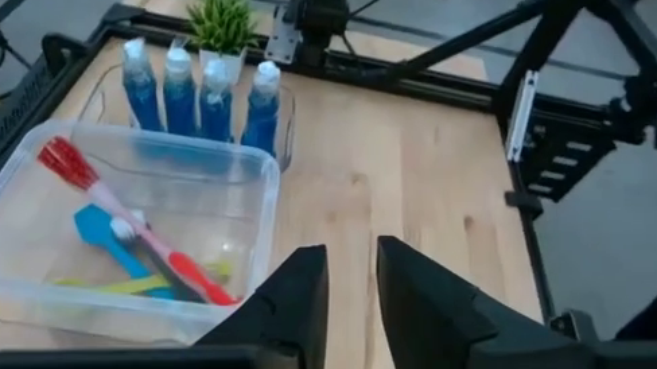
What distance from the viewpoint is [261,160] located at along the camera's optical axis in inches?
18.03

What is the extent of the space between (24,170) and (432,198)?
1.707ft

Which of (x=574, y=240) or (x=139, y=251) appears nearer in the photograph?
(x=139, y=251)

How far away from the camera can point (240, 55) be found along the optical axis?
687 mm

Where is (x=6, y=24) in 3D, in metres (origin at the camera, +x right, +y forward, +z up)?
(-1.597, 2.044, 0.790)

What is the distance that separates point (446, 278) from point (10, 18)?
2.71m

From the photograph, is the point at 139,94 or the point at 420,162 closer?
the point at 139,94

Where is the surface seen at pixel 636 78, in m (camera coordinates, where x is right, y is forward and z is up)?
(0.553, 0.803, 0.191)

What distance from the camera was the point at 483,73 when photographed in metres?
0.89

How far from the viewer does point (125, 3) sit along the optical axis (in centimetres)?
81.8

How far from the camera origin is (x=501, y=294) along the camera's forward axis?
1.908 ft

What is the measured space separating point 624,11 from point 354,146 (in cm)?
63.3

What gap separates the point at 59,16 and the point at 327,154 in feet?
7.21

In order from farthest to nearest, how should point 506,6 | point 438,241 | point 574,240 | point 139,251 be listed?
point 506,6 → point 574,240 → point 438,241 → point 139,251

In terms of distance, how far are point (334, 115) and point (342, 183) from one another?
148 millimetres

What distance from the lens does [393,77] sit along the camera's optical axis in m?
0.79

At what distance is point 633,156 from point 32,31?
3068mm

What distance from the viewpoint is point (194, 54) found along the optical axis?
764mm

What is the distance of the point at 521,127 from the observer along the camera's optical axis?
0.76 metres

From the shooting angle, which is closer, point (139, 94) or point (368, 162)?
point (139, 94)

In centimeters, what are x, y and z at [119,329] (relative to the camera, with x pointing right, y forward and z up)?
(-22.5, 45.8, -15.5)

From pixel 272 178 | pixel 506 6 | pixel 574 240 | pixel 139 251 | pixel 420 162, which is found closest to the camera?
pixel 272 178

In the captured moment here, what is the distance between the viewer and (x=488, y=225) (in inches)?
25.68
